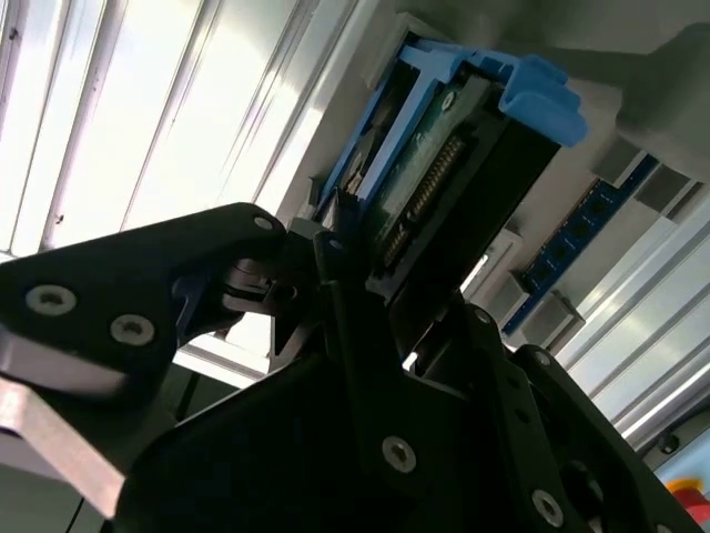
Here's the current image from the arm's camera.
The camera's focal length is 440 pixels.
[INFO] the point at (282, 426) distance to camera: 6.8cm
[INFO] depth to the point at (576, 389): 10.8cm
[INFO] the point at (132, 401) or the point at (367, 180) farther away: the point at (367, 180)
[INFO] farther from viewpoint the point at (618, 369) vs the point at (361, 390): the point at (618, 369)
